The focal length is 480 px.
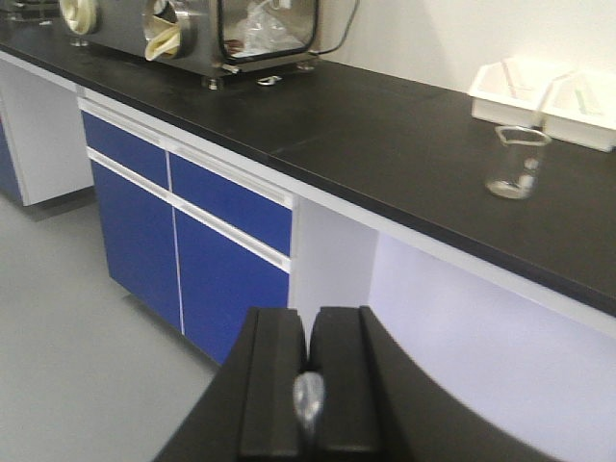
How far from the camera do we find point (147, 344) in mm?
1484

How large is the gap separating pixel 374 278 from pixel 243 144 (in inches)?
22.46

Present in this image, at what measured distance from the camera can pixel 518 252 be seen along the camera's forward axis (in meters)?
0.629

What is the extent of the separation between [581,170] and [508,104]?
244 millimetres

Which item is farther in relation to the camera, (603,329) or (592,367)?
(592,367)

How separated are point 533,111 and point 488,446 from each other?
3.639 ft

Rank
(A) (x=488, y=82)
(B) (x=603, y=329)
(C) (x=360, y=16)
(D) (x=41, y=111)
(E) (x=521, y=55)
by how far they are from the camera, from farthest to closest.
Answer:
1. (D) (x=41, y=111)
2. (C) (x=360, y=16)
3. (E) (x=521, y=55)
4. (A) (x=488, y=82)
5. (B) (x=603, y=329)

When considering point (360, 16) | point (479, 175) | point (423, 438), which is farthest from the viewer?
point (360, 16)

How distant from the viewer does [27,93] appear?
186.1 cm

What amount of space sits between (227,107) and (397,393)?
105.8 cm

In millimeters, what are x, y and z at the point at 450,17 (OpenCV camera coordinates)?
(396, -543, 1307)

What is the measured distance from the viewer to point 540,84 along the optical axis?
3.940ft

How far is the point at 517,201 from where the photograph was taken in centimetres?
75.7

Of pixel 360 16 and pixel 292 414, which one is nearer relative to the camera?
pixel 292 414

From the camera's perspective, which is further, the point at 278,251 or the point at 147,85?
the point at 147,85

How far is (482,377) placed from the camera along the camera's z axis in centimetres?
114.6

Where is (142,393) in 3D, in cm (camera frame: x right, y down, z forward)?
(-45.0, 49.0, 131.6)

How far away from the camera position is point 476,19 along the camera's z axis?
1265 mm

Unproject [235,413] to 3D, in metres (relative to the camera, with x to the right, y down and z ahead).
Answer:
(-0.012, 0.033, 0.079)

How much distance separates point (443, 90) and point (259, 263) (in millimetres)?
747

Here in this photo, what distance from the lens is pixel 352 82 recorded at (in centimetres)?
137.0

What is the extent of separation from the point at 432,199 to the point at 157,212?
76.8 centimetres

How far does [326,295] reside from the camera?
1.114 meters
